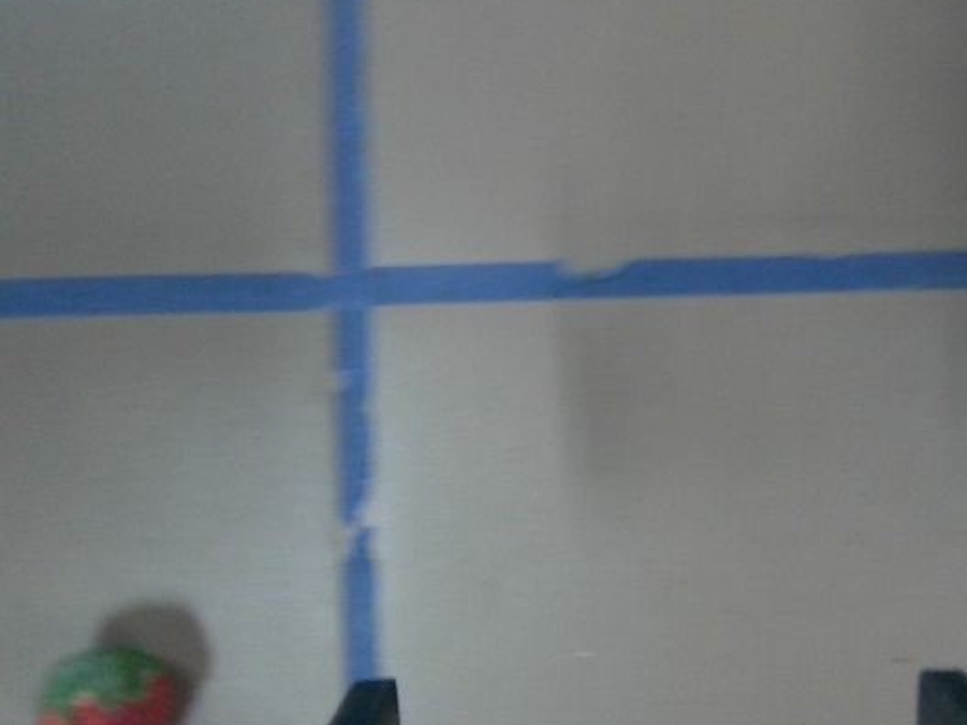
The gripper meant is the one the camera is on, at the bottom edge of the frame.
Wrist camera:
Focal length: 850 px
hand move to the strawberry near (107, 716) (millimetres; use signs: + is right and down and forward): [-130, 27, 43]
